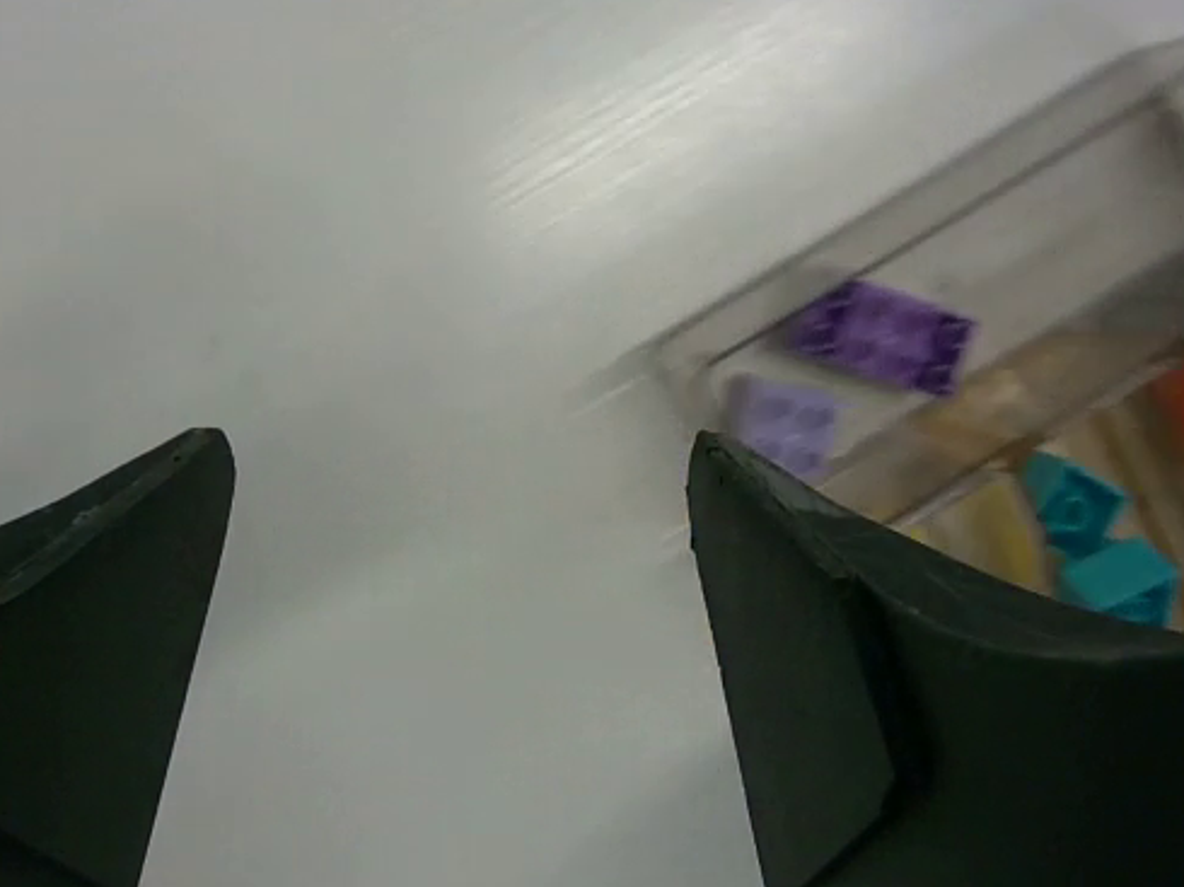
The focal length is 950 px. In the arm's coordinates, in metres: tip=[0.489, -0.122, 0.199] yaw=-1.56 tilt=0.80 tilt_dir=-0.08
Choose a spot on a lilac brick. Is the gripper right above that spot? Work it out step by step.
Lilac brick: pixel (784, 421)
Going straight down, the gripper lands at: (428, 344)
Gap right in the picture ≈ 0.125 m
Gap up in the picture ≈ -0.027 m
Picture right, in the arm's axes = (cos(yaw), sin(yaw)) = (cos(-1.56), sin(-1.56)) = (0.011, -1.000)
Picture up, in the arm's axes = (-sin(yaw), cos(yaw)) = (1.000, 0.011)
Move = gap right × picture right + gap up × picture up = 0.125 × (0.011, -1.000) + (-0.027) × (1.000, 0.011) = (-0.026, -0.125) m
New position = tip + move = (0.489, -0.122) + (-0.026, -0.125) = (0.463, -0.247) m
Length of the move = √((-0.026)² + (-0.125)²) = 0.128 m
Lined up (within 0.02 m)? 0.128 ≥ 0.02, so no
